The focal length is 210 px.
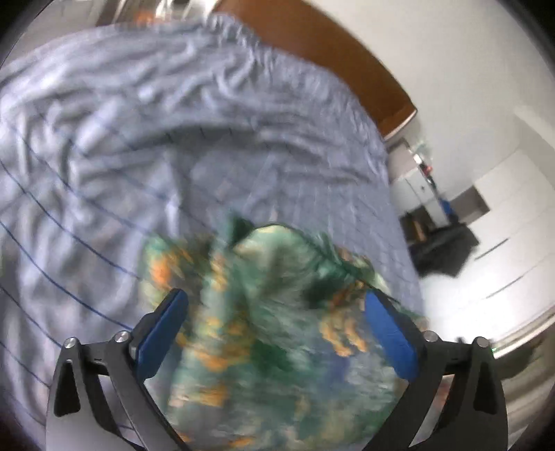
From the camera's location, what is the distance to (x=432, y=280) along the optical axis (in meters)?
1.88

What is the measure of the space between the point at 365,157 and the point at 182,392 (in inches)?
51.79

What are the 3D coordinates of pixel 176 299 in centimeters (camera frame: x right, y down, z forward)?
(-4.8, 3.3, 9.3)

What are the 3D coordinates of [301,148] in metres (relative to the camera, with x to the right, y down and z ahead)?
(0.069, -0.224, 0.551)

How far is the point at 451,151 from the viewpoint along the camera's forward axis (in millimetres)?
1619

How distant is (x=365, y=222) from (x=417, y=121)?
1741 millimetres

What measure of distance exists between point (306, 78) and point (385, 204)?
915mm

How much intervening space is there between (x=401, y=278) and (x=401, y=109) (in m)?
1.59

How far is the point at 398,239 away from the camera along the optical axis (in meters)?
0.76

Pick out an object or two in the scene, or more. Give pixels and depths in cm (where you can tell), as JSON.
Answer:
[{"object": "bed", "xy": [104, 156], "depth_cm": 18.8}, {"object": "green-orange garment", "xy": [264, 347]}]

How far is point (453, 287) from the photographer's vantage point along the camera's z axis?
5.305ft

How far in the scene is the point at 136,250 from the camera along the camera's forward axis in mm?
177

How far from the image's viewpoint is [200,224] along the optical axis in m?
0.25

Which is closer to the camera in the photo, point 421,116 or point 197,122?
point 197,122

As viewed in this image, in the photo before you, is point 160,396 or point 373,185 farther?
point 373,185

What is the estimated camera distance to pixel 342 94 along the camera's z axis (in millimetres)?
1171

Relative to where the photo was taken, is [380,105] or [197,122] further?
[380,105]

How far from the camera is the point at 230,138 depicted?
36.2 cm
